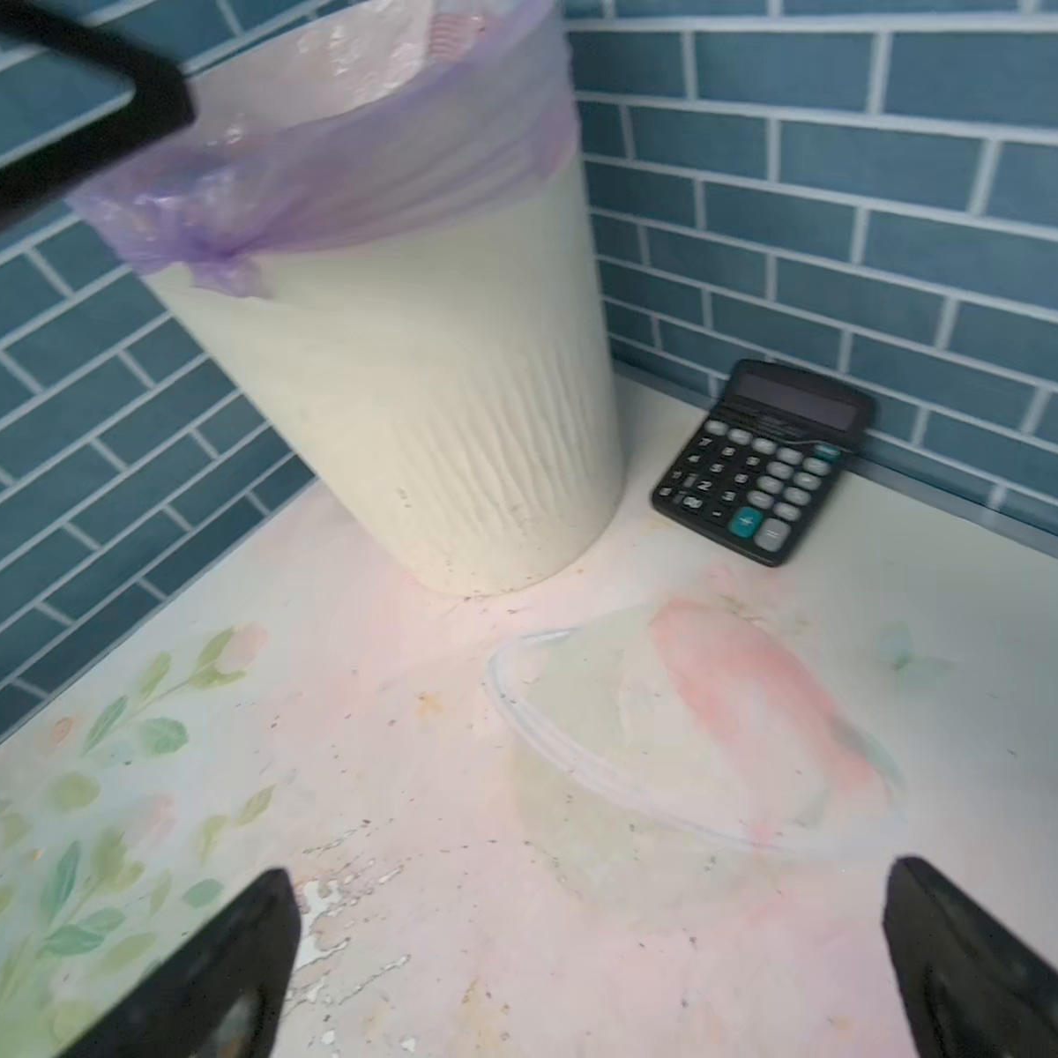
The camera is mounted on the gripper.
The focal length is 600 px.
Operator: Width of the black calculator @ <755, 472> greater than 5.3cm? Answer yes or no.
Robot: Yes
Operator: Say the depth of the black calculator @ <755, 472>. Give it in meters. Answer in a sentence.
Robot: The black calculator @ <755, 472> is at a depth of 0.457m.
